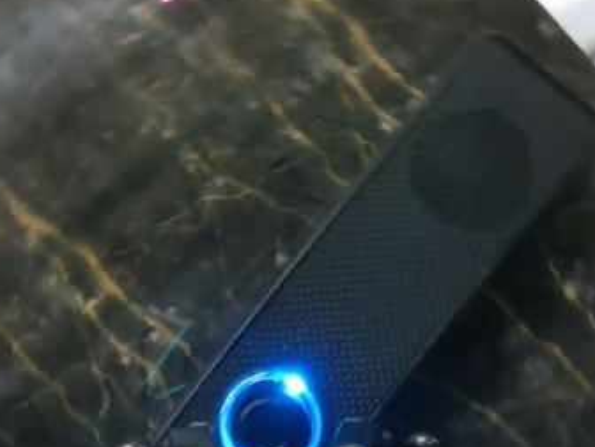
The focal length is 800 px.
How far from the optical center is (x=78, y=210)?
32.8 centimetres

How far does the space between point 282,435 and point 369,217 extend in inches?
3.10

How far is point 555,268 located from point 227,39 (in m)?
0.17

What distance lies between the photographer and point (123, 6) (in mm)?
328

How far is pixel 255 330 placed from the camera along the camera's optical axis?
0.28m

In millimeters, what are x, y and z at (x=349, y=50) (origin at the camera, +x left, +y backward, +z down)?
(-22, -329, -71)

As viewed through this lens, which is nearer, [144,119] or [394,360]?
[394,360]

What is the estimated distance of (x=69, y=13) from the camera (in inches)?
12.90

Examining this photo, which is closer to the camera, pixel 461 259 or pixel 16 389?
pixel 461 259

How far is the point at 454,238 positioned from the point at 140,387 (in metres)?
0.14

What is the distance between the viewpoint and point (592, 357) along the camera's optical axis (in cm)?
33.2

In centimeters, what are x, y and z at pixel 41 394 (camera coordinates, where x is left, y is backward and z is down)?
(10.5, -32.9, 7.0)

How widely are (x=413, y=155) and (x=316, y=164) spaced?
6.3 cm

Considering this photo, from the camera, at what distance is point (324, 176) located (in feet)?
1.08

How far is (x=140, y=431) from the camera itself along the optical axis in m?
0.33

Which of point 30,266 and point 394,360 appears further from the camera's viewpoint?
point 30,266

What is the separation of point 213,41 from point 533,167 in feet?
0.46

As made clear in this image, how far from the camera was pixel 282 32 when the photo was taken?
329 millimetres

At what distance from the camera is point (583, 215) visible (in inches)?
13.05

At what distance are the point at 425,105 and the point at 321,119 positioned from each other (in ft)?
0.21

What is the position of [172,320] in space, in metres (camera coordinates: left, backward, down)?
(0.051, -0.329, 0.040)
